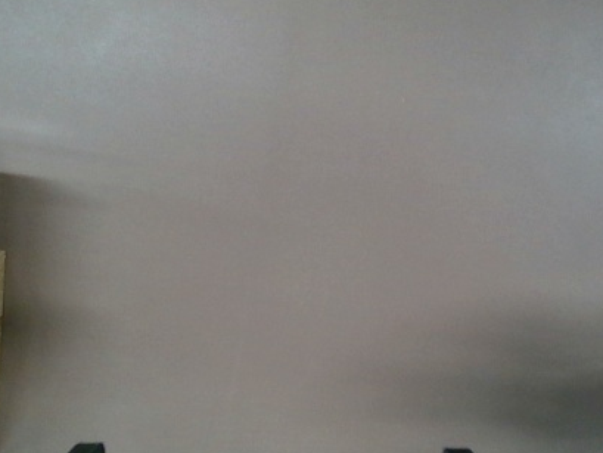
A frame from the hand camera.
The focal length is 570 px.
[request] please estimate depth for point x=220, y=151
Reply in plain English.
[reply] The z-distance from the camera to point x=220, y=151 is 59cm.
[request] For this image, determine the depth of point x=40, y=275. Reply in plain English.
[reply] The scene depth at point x=40, y=275 is 62cm.
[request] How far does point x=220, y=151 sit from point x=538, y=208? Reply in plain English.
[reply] Going straight from point x=538, y=208 to point x=220, y=151 covers 34cm.
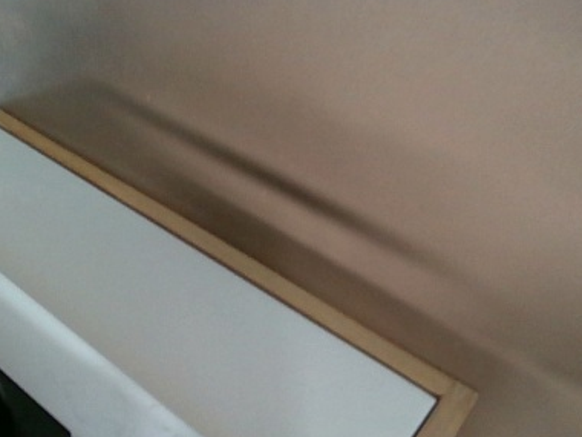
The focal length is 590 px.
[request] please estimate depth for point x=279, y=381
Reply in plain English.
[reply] The z-distance from the camera to point x=279, y=381 is 24cm.
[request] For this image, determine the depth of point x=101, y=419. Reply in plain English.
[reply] The scene depth at point x=101, y=419 is 16cm.
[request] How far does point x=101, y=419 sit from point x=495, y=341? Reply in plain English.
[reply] Going straight from point x=495, y=341 to point x=101, y=419 covers 15cm.
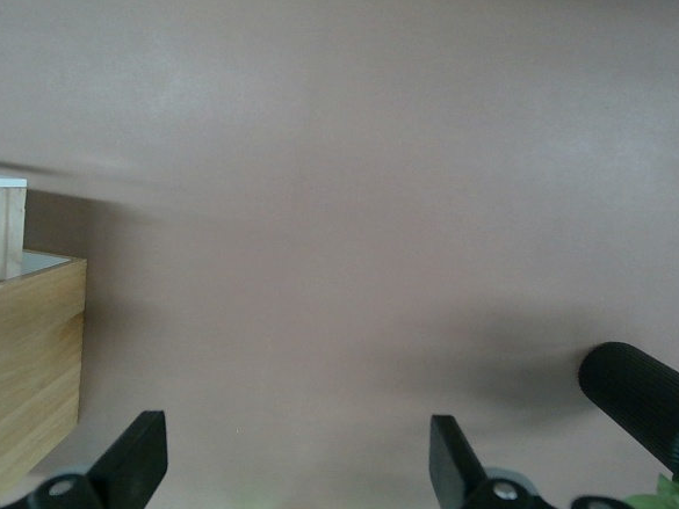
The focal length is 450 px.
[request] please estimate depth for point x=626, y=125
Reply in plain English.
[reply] The z-distance from the camera to point x=626, y=125 is 58cm.
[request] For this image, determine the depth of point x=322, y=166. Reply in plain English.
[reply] The scene depth at point x=322, y=166 is 58cm.
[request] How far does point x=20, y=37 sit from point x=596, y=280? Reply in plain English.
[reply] Going straight from point x=596, y=280 to point x=20, y=37 covers 81cm.
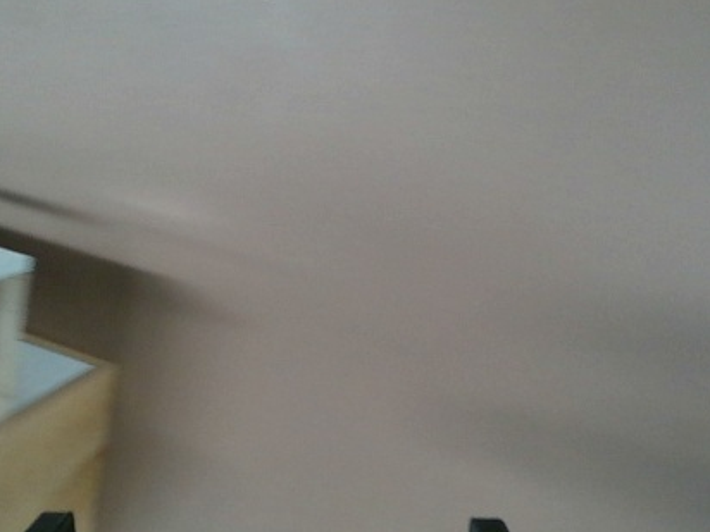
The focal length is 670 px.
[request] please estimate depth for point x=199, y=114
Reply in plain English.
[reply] The z-distance from the camera to point x=199, y=114 is 47cm.
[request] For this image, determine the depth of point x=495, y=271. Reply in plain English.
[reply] The scene depth at point x=495, y=271 is 45cm.
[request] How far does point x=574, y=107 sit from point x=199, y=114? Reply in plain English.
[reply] Going straight from point x=199, y=114 to point x=574, y=107 covers 25cm.
